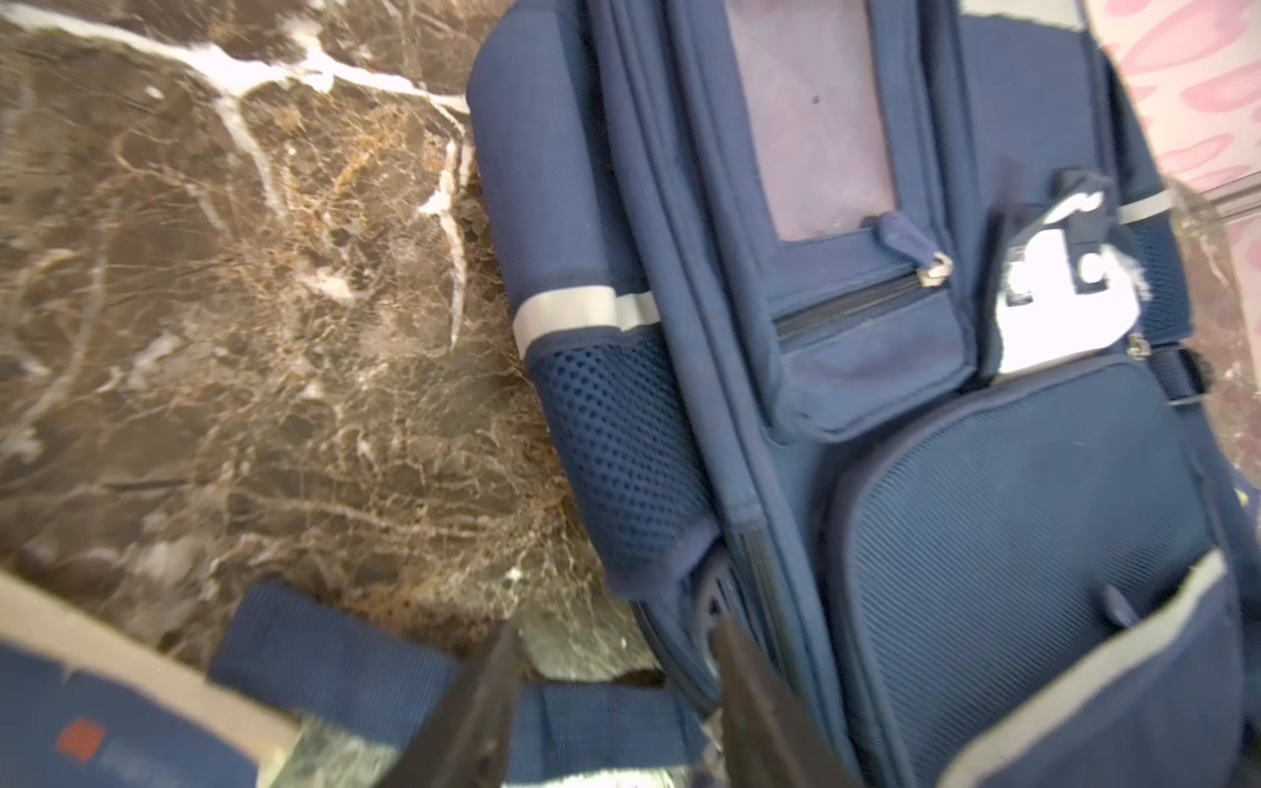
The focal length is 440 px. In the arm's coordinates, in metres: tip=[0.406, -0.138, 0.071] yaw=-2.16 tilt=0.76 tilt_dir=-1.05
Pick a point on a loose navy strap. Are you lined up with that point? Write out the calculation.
Loose navy strap: pixel (327, 649)
Spot straight below the gripper: (538, 589)
Gap right in the image ≈ -0.059 m
Gap up in the image ≈ -0.008 m
Image right, in the arm's axes = (cos(yaw), sin(yaw)) = (cos(-2.16), sin(-2.16)) = (-0.556, -0.831)
Image up, in the arm's axes = (-sin(yaw), cos(yaw)) = (0.831, -0.556)
Move = gap right * image right + gap up * image up = -0.059 * (-0.556, -0.831) + (-0.008) * (0.831, -0.556) = (0.026, 0.053) m
New position = tip + move = (0.406, -0.138) + (0.026, 0.053) = (0.432, -0.085) m
Length of the move = sqrt(0.026^2 + 0.053^2) = 0.059 m
Lined up (within 0.02 m)? 0.059 >= 0.02, so no
